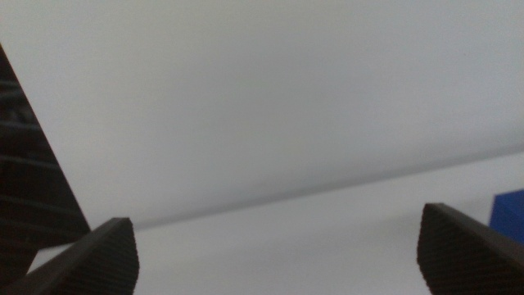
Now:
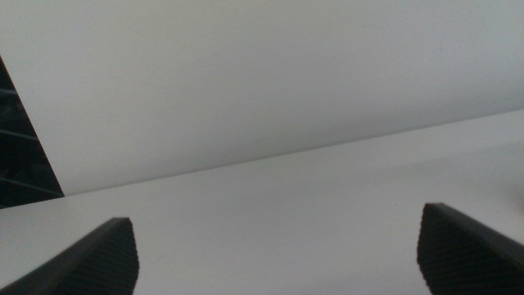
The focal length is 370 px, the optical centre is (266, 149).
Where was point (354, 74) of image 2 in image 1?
[344, 131]
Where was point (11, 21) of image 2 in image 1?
[44, 101]
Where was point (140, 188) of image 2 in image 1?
[159, 235]
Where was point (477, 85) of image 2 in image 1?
[450, 136]
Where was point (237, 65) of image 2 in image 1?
[241, 128]
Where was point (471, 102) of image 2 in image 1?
[444, 149]
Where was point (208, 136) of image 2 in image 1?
[216, 185]
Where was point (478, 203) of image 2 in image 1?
hidden
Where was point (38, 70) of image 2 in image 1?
[68, 139]
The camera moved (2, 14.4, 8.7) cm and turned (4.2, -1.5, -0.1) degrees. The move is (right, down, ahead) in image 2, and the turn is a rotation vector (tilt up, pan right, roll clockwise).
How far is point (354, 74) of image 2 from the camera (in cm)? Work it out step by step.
Same point in image 1: (344, 131)
Lens distortion: small
Corrected for the turn = (344, 131) rotated by (-4.2, 1.5, 0.1) degrees = (354, 158)
Disparity in y = 158 - 74 = 84 px
Pixels from centre = 158 - 149 = 9 px
Depth = (focal length × move down - pixels from centre × move ahead) / disparity = (370 × 14.4 - 9 × 8.7) / 84 = (5328 - 78.3) / 84 = 5249.7 / 84 = 62.5 cm
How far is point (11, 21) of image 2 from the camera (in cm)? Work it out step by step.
Same point in image 1: (44, 101)
Lens distortion: small
Corrected for the turn = (44, 101) rotated by (-4.2, 1.5, 0.1) degrees = (58, 129)
Disparity in y = 129 - 21 = 108 px
Pixels from centre = 129 - 149 = -20 px
Depth = (focal length × move down - pixels from centre × move ahead) / disparity = (370 × 14.4 - (-20) × 8.7) / 108 = (5328 - (-174)) / 108 = 5502 / 108 = 50.9 cm
